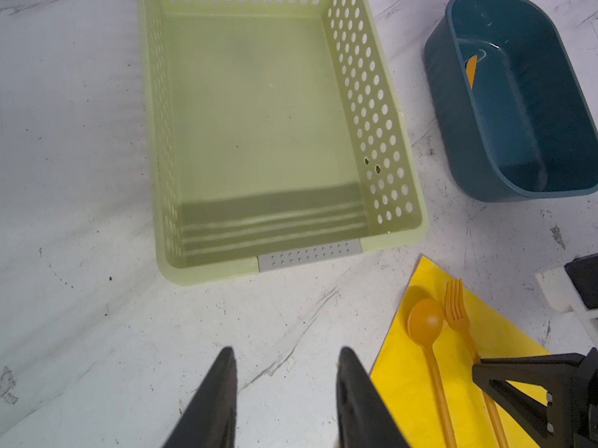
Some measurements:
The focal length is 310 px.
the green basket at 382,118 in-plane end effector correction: Right: 3.6 inches, then up: 0.4 inches
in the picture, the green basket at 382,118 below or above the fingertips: Above
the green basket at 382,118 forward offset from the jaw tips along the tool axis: 9.1 inches
